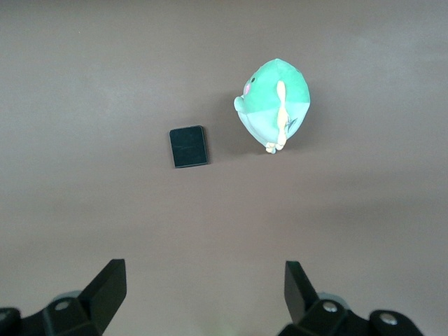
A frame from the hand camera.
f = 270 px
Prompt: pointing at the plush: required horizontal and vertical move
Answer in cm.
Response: right 8.4 centimeters, up 12.6 centimeters

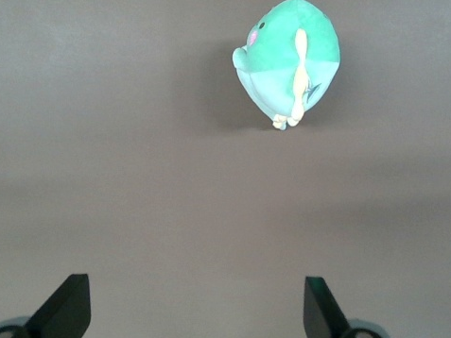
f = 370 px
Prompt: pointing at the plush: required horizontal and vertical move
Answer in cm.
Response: right 7.8 centimeters, up 12.7 centimeters

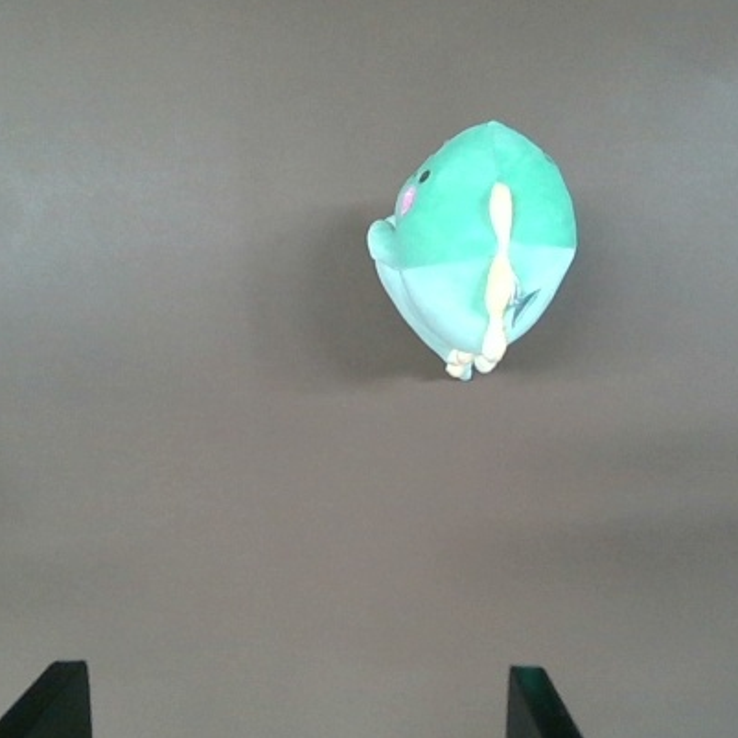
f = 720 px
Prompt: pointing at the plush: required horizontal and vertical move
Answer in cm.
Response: right 7.8 centimeters, up 12.5 centimeters

